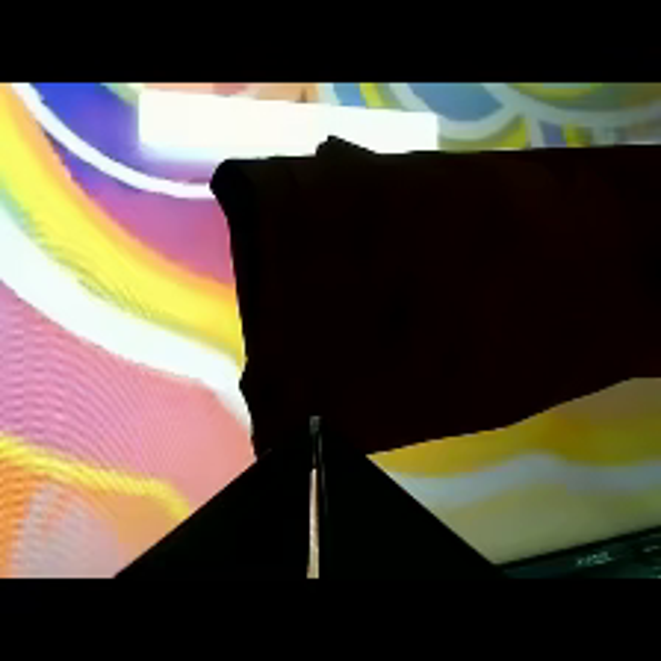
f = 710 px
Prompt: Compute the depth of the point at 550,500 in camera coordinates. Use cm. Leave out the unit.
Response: 48.1

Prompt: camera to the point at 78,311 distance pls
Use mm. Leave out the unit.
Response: 348

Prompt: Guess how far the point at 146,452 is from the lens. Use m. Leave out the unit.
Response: 0.369

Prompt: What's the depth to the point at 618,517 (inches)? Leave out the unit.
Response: 19.9

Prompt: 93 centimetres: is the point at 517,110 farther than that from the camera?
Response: No.

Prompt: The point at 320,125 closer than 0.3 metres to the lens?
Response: No.

